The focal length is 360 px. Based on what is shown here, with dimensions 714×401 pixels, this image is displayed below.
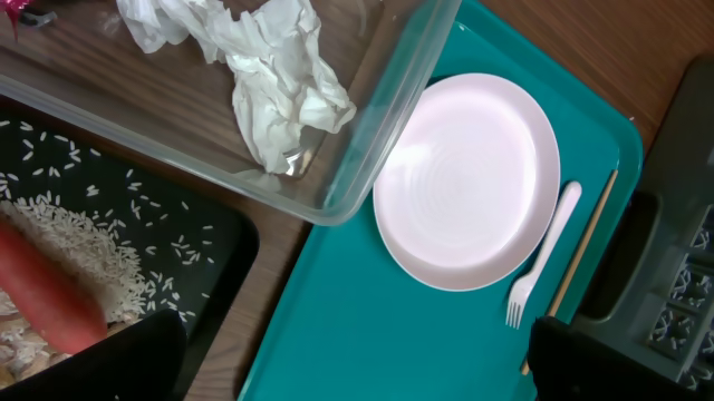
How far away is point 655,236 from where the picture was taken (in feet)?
1.22

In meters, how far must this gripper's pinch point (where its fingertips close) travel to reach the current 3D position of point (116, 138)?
0.14

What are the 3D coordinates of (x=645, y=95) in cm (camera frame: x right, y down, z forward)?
(31.2, -11.6, 38.9)

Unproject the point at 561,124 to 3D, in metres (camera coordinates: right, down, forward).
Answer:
(0.202, -0.077, 0.358)

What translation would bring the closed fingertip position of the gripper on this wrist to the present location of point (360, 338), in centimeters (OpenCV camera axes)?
(0.3, 8.8, 22.7)

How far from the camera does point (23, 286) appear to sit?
21.5cm

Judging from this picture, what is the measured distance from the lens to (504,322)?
374 mm

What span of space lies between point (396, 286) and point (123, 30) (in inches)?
11.03

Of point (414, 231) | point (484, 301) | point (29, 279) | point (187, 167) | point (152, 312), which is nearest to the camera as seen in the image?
point (187, 167)

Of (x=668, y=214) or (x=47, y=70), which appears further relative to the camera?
(x=668, y=214)

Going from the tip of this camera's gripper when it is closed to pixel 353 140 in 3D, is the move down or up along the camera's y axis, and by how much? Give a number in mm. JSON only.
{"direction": "up", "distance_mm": 76}

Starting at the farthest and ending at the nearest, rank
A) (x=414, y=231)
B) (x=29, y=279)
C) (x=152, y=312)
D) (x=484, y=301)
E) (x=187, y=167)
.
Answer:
(x=484, y=301)
(x=414, y=231)
(x=152, y=312)
(x=29, y=279)
(x=187, y=167)

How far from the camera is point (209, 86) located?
0.826ft

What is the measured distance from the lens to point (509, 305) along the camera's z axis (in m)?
0.37

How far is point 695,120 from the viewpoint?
376 millimetres

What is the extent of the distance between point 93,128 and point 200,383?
0.714 feet

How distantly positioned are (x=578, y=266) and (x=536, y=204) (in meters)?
0.10

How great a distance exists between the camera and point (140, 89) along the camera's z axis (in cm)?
23.9

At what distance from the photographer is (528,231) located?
347 millimetres

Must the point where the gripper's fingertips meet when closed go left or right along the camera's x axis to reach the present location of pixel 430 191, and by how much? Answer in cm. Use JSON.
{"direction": "right", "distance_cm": 6.3}

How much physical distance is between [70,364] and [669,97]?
1.785ft

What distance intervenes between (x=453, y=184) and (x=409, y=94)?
0.14 metres

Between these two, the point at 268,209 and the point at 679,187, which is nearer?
the point at 268,209

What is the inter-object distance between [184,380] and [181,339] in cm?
22.4

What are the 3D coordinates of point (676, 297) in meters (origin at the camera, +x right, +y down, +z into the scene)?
(0.303, 0.092, 0.342)

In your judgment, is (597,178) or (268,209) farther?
(597,178)

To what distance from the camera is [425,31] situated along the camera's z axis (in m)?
0.20
